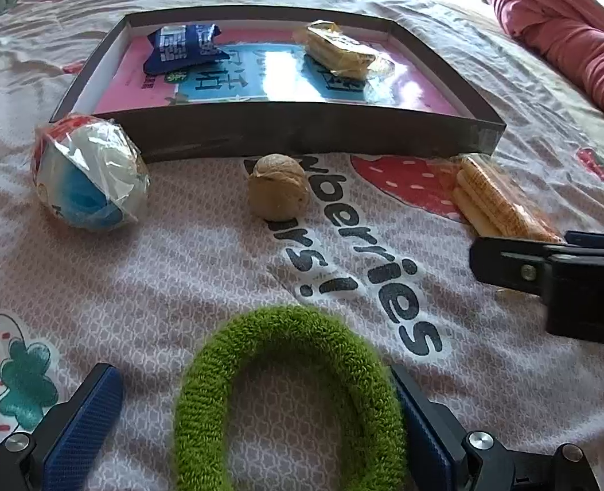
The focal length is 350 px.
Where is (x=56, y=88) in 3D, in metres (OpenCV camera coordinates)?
(-0.210, -0.147, 0.237)

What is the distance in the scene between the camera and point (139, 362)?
10.9 centimetres

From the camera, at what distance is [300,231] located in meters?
0.167

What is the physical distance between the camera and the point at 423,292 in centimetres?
14.6

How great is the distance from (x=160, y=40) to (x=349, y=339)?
0.924ft

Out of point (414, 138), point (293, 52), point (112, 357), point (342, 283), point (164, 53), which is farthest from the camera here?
point (293, 52)

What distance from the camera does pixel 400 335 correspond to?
0.131 metres

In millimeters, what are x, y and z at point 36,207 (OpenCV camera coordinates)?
(-137, -23, 147)

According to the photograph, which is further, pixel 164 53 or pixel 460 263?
pixel 164 53

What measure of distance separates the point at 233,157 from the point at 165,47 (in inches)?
5.43

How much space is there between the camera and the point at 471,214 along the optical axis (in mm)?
179

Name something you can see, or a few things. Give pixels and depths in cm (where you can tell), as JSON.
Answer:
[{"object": "blue packet", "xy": [183, 46], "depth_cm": 24.7}, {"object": "dark shallow box", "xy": [275, 138], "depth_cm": 20.0}, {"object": "fuzzy green ring", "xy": [290, 441]}, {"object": "wrapped white-and-blue egg toy", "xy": [88, 180], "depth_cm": 12.1}, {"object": "yellow wrapped cake", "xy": [342, 48], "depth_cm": 25.7}, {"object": "walnut", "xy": [278, 186], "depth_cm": 15.9}]

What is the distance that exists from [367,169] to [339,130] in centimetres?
2.8

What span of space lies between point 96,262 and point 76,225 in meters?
0.019

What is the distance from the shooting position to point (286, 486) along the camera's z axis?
88 mm

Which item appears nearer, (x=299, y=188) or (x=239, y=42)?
(x=299, y=188)

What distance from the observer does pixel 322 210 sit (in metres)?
0.182

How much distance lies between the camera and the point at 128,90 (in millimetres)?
231
